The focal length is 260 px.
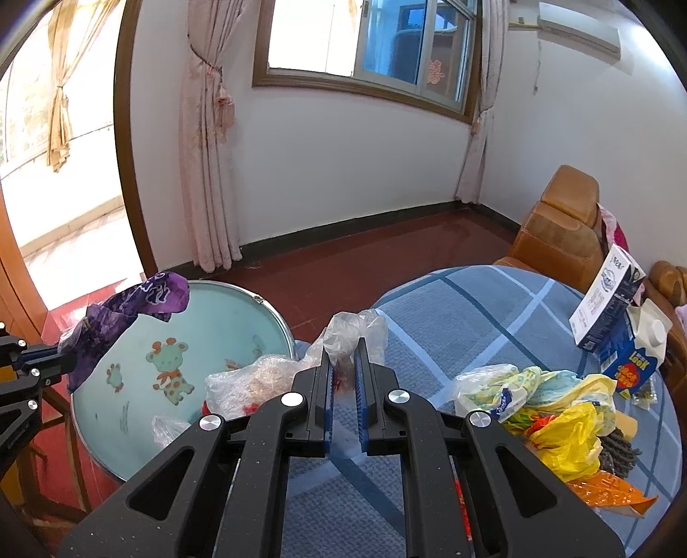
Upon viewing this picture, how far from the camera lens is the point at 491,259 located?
1.682 metres

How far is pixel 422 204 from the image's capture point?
2.000 metres

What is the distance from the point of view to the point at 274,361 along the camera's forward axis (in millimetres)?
129

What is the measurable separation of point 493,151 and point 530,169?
0.390 meters

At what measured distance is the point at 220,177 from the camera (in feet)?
2.828

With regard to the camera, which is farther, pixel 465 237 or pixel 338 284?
pixel 465 237

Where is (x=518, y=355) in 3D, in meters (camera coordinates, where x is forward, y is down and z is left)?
(0.213, 0.074, -0.179)

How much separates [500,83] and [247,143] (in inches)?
89.75

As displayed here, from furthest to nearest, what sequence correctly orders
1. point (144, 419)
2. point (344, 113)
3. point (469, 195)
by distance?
point (469, 195), point (344, 113), point (144, 419)

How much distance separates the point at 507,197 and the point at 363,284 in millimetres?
1784

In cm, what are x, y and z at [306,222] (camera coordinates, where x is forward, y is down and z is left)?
(141.7, -32.3, 18.0)

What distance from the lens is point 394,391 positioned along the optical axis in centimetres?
7.9

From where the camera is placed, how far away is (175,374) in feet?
0.965

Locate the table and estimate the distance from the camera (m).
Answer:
[472,309], 0.254 m

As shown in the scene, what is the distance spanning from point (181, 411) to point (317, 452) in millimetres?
364

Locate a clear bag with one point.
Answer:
[257,378]

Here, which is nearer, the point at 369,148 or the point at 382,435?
the point at 382,435

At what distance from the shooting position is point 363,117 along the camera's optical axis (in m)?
1.224

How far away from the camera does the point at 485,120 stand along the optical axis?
171.6cm
